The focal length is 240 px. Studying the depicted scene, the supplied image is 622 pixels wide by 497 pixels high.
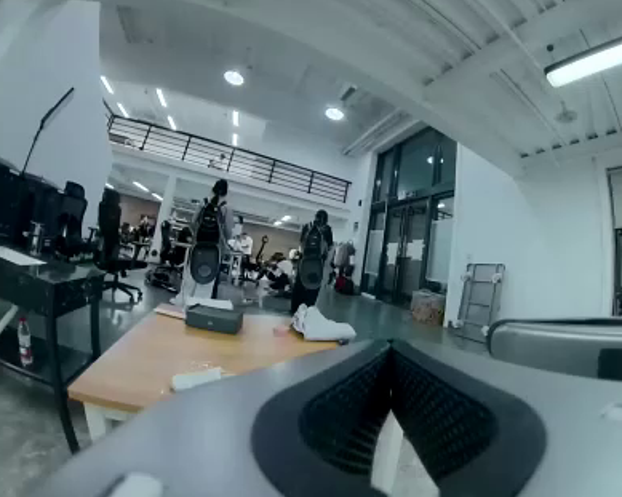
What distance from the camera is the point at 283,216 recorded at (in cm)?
670.7

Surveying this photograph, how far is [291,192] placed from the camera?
258.09 inches

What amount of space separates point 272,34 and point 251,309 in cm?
326.5

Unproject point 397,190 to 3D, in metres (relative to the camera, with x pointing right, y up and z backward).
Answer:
(2.076, 1.418, -5.528)

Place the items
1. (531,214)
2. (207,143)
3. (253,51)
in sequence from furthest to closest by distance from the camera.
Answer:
(207,143) > (253,51) > (531,214)

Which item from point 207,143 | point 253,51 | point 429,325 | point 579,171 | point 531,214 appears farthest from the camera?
point 207,143

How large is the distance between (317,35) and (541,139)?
2.64 m

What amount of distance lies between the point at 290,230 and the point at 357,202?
1994 millimetres

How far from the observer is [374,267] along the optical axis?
5.85m

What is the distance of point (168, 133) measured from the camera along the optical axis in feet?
19.13

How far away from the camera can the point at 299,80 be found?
484.4 cm

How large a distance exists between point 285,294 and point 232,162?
3750mm

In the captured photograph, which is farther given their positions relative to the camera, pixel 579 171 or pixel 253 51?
pixel 253 51

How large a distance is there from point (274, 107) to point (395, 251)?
4.82 m

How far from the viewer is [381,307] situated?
4.73m

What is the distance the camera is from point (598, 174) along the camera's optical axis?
4.275ft

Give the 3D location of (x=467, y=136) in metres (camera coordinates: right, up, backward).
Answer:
(1.527, 1.137, -1.906)

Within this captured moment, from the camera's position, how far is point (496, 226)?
261.7 centimetres

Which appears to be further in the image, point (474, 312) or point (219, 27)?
point (219, 27)

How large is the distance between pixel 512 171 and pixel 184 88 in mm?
7110

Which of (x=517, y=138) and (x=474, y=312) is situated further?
(x=474, y=312)

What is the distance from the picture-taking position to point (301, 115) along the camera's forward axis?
606.0cm

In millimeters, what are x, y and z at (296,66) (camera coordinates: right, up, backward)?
(-523, 3790, -4396)
